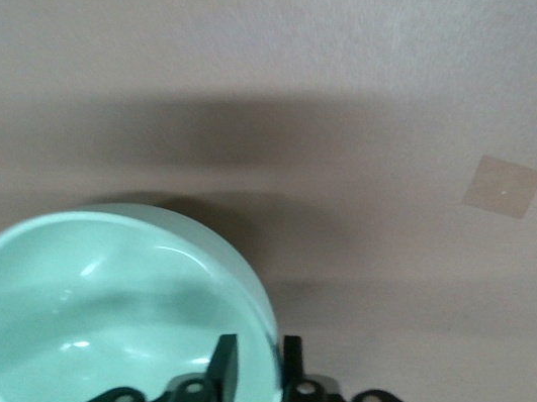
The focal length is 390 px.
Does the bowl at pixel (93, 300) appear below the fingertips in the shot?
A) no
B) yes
A)
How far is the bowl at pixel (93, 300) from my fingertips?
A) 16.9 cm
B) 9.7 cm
B)
